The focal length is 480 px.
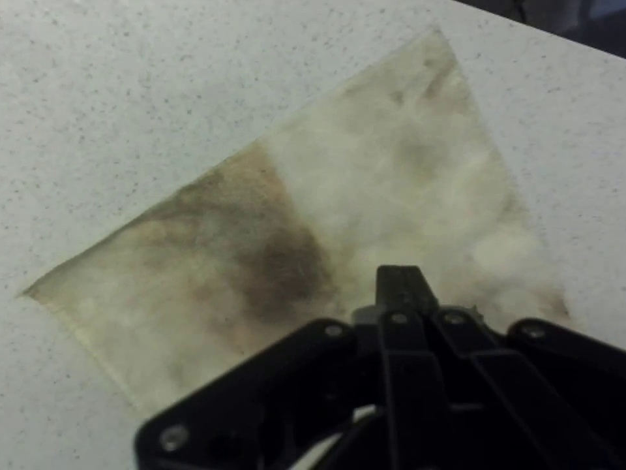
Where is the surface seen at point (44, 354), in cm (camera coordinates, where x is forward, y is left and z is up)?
(30.5, 17.2, -7.6)

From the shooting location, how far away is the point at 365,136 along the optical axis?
295 millimetres

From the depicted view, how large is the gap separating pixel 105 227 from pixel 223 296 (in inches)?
3.28

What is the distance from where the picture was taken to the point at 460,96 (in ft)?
0.975

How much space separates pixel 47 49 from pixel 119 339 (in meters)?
0.176

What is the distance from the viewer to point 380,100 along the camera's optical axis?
0.952ft

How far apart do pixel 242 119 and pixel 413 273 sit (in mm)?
164

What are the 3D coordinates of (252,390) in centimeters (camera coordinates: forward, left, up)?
(9.8, 1.2, -3.2)

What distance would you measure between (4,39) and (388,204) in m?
0.236

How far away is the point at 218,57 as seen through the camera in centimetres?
27.1

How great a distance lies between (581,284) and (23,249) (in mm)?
376

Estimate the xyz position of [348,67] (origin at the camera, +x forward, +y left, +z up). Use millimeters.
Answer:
(282, -21, 99)

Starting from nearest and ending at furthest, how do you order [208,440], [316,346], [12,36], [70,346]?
[208,440] → [316,346] → [12,36] → [70,346]

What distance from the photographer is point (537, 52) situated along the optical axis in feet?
0.973

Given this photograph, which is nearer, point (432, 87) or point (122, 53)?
point (122, 53)

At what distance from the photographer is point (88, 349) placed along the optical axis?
307 mm

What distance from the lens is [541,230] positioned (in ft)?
1.091

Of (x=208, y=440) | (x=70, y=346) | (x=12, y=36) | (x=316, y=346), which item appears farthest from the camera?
(x=70, y=346)

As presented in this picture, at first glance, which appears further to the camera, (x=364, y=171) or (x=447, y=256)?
(x=447, y=256)

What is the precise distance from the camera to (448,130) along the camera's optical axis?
30.2 centimetres

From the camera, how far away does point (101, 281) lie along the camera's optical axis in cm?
29.5

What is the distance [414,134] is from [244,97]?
10.7cm

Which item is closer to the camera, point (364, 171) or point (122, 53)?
point (122, 53)
